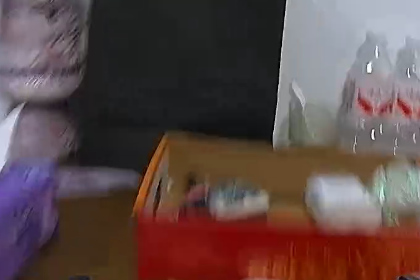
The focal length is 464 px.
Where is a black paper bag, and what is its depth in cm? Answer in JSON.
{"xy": [185, 36], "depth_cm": 56.3}
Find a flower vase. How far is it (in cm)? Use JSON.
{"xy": [40, 55], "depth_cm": 56.5}
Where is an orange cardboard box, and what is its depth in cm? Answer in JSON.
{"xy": [297, 259], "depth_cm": 35.8}
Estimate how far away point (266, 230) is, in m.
0.345
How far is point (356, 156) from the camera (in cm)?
56.7
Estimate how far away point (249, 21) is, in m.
0.557
